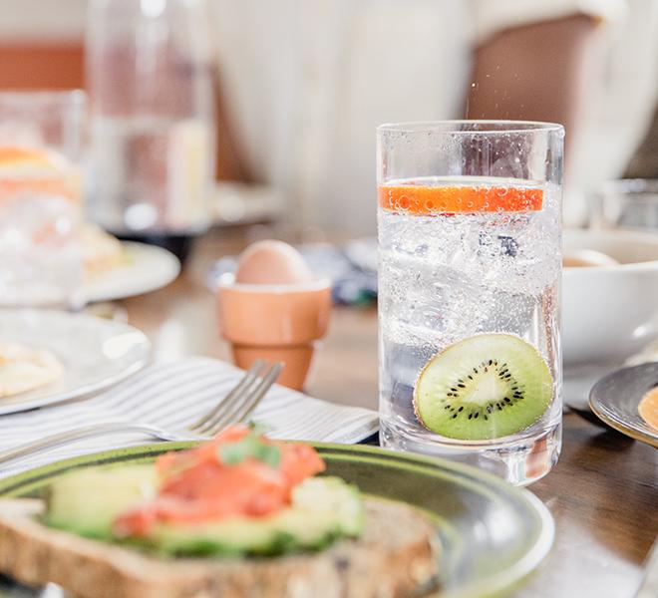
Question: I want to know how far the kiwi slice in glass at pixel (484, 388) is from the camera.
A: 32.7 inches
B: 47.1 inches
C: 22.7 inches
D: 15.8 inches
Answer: C

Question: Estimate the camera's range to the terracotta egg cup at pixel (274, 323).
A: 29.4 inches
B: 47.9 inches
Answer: A

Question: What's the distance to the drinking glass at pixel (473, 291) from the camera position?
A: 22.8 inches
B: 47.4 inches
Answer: A

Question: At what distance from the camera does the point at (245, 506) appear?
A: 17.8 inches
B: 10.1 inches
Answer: A

